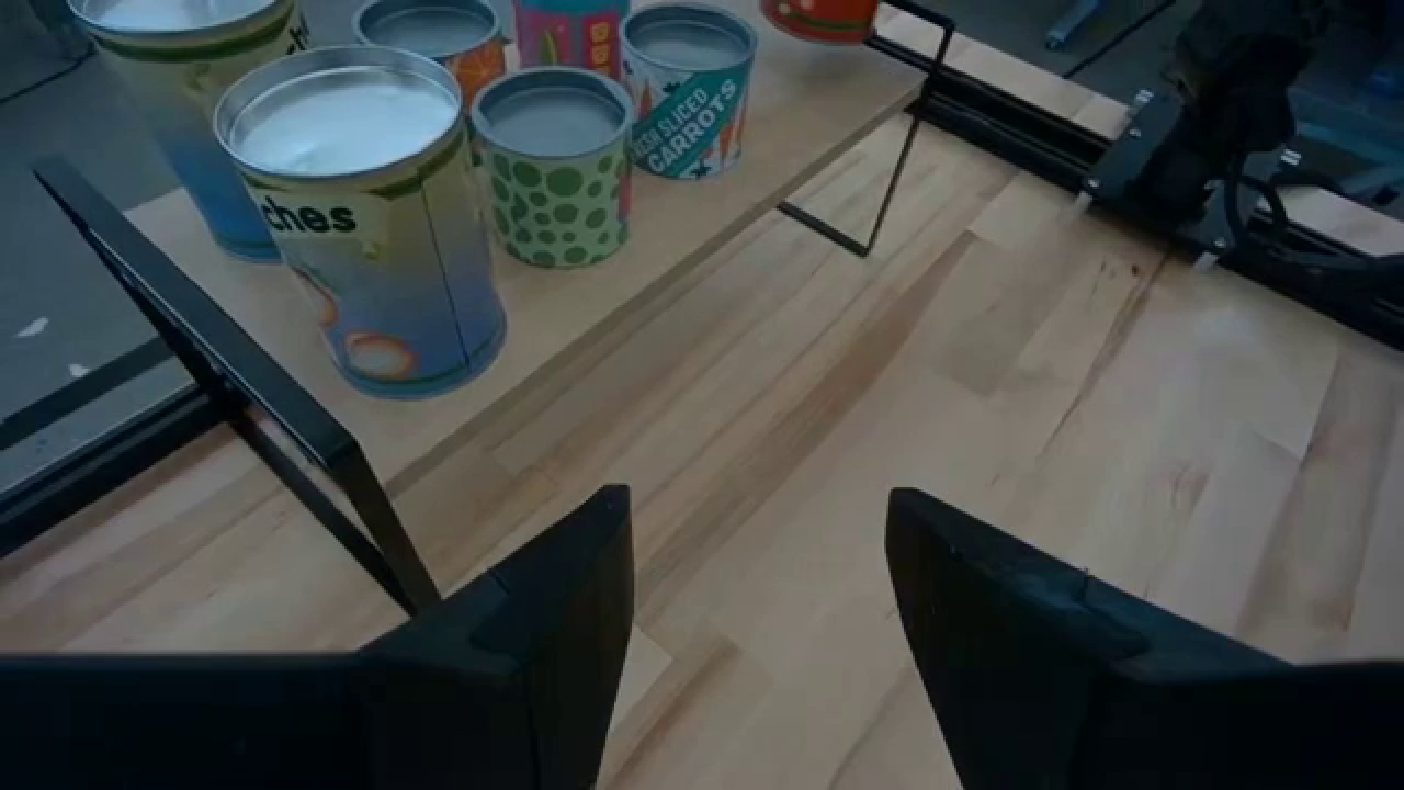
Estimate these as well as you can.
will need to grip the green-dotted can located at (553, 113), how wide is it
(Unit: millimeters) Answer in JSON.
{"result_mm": 54}
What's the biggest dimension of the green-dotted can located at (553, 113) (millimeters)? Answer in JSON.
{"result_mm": 81}
